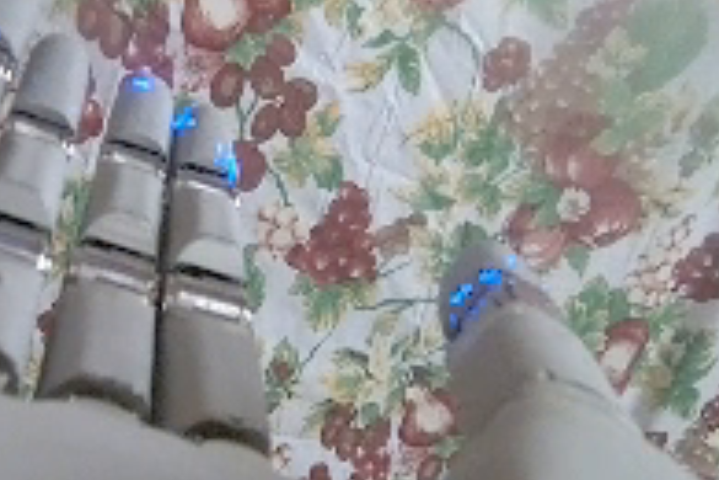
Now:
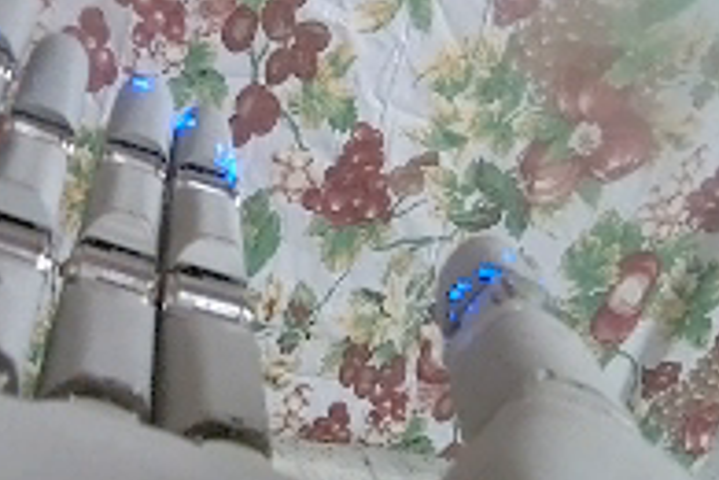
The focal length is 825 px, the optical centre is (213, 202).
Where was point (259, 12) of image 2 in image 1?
[248, 69]
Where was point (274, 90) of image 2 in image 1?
[260, 146]
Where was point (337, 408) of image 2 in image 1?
[318, 469]
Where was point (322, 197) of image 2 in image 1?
[307, 255]
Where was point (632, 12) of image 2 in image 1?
[621, 81]
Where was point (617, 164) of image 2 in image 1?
[605, 230]
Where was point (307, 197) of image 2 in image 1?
[292, 255]
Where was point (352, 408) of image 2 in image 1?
[333, 470]
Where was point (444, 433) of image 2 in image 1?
out of view
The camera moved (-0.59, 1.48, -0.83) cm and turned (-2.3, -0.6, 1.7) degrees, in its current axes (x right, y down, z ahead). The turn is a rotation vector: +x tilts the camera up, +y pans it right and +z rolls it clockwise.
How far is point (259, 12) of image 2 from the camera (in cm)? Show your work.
Match in image 1: (248, 69)
Lens distortion: small, but non-square pixels can throw off triangulation
Depth by eye: about 65.1 cm
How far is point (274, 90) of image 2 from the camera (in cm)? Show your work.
Match in image 1: (260, 146)
Lens distortion: small, but non-square pixels can throw off triangulation
Depth by eye: about 67.5 cm
